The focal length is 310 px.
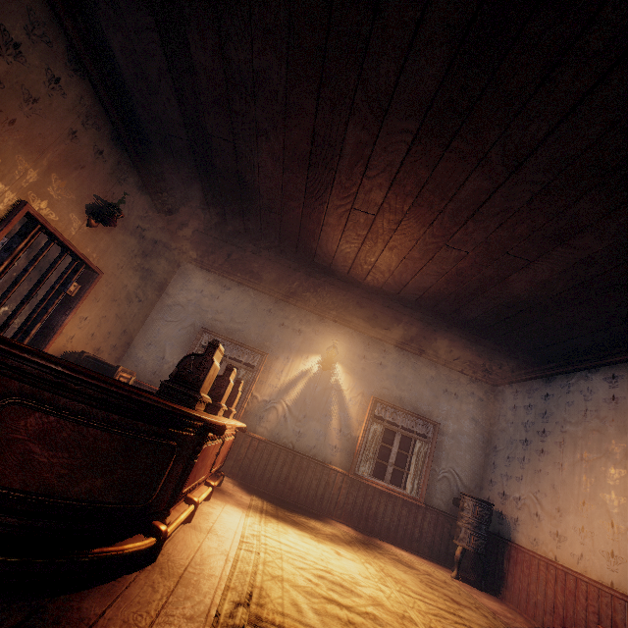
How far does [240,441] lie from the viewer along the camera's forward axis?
6199 mm

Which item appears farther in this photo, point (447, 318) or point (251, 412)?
point (251, 412)

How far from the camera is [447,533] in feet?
20.1

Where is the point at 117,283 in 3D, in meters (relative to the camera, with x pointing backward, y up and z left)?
(-5.39, 0.53, 3.38)

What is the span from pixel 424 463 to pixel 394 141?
6.07 m

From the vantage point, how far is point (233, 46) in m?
2.85

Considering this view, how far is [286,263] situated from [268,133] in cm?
275

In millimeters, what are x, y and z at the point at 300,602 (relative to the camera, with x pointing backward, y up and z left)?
(-2320, -2135, 98)

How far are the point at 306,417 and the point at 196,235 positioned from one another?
4.39 m

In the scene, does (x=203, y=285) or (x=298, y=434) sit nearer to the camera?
(x=298, y=434)

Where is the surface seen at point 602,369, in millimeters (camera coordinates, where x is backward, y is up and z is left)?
(-4922, -869, -4530)

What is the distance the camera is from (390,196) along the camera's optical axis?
3.73 m

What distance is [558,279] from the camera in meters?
3.92

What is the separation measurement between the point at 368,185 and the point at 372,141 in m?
0.57

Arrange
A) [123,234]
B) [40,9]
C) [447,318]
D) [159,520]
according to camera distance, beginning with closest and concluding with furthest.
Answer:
[159,520]
[40,9]
[123,234]
[447,318]

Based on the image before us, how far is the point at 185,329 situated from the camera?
6.85 meters

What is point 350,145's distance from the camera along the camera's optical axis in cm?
331

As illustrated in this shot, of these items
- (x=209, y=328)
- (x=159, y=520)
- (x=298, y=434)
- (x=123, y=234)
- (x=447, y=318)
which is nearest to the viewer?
(x=159, y=520)

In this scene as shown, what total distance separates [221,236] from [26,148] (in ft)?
10.2

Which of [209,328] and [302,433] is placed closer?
[302,433]

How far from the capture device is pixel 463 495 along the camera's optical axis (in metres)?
5.84

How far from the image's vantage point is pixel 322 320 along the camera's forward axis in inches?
288

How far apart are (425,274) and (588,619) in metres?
4.72
